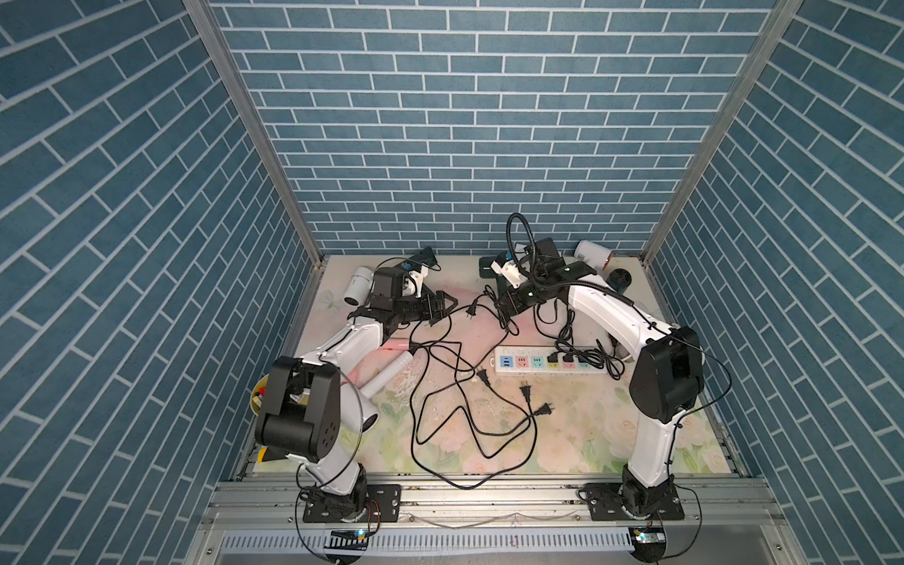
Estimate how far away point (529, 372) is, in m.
0.931
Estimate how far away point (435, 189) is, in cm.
105.5
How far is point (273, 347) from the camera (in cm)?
100.3
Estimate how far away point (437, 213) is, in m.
1.122
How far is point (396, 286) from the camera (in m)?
0.738
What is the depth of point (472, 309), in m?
0.956
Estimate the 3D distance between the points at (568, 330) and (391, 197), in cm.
67.5
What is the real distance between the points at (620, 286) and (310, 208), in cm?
99.6
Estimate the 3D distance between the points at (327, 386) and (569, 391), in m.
0.668
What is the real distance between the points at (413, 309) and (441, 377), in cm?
25.9
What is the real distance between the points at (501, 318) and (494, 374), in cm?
16.5
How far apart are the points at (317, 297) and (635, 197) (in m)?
1.062
